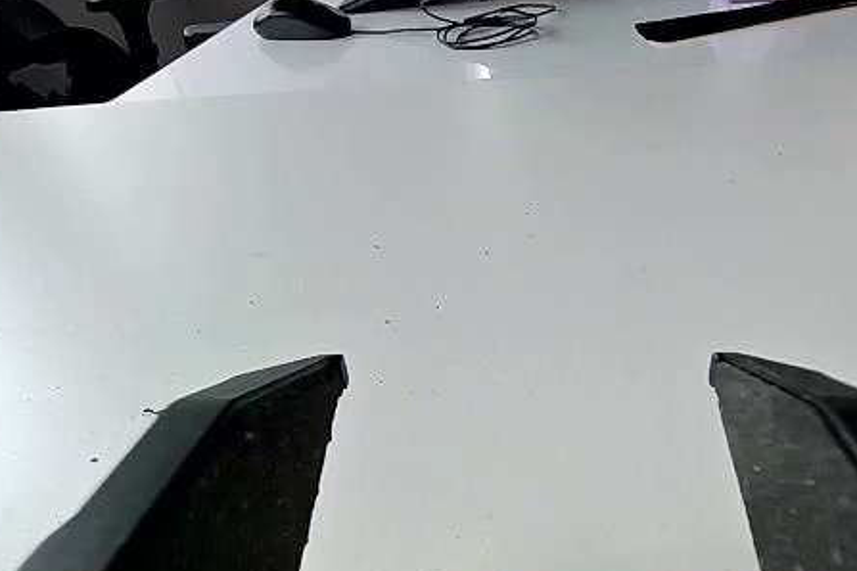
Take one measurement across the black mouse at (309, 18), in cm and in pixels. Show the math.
Real span ≈ 12.0 cm
Edge pixels: (255, 18), (349, 18)
Apparent span = 349 - 255 = 94 px
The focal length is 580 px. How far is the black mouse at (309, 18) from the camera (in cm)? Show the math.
Depth = focal length × real span / apparent span = 580 × 12.0 / 94 = 74.0 cm
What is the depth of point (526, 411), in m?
0.211
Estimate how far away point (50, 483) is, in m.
0.201
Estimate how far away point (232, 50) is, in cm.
72.5
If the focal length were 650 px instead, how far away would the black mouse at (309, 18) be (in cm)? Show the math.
Depth = focal length × real span / apparent span = 650 × 12.0 / 94 = 83.0 cm
